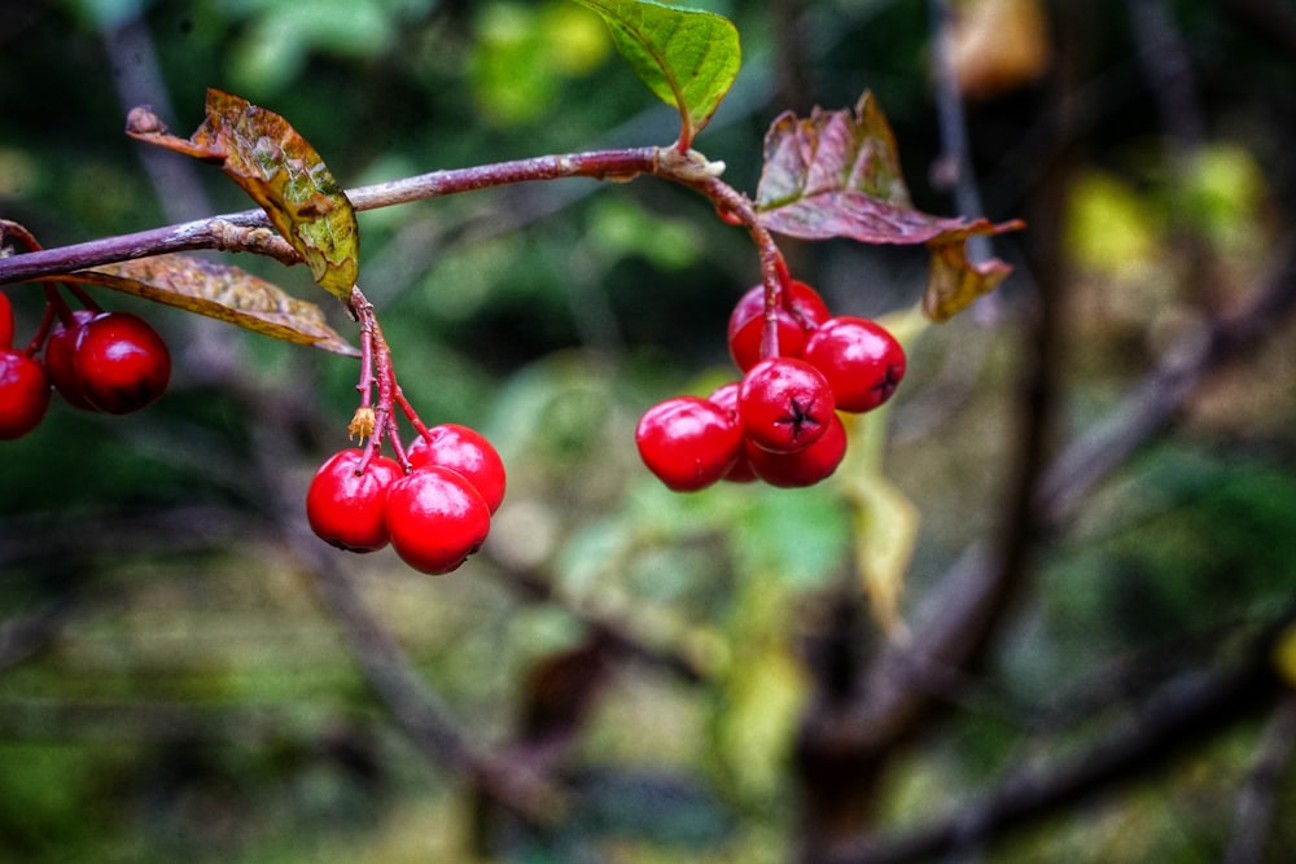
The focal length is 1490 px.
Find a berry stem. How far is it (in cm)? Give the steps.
Position in the image: (381, 384)
Opposite edges: (358, 285), (407, 472)
Size in the image = √((407 - 358)² + (472 - 285)²) = 193 px
True size ≈ 1.5 cm
Distance = focal length × true size / size in the image = 1490 × 1.5 / 193 = 11.6 cm
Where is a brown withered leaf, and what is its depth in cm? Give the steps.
Position in the image: (220, 298)
Opposite edges: (70, 275), (358, 352)
Size in the image = √((358 - 70)² + (352 - 275)²) = 298 px
True size ≈ 2.2 cm
Distance = focal length × true size / size in the image = 1490 × 2.2 / 298 = 11.0 cm
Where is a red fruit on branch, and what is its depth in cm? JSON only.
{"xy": [436, 520], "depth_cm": 11.6}
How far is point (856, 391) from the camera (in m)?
0.131
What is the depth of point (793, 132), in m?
0.127
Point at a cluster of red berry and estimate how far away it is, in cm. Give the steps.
Position in the image: (775, 397)
Opposite edges: (656, 474), (881, 327)
Size in the image = √((881 - 656)² + (474 - 327)²) = 269 px
True size ≈ 2.4 cm
Distance = focal length × true size / size in the image = 1490 × 2.4 / 269 = 13.3 cm
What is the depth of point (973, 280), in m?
0.130
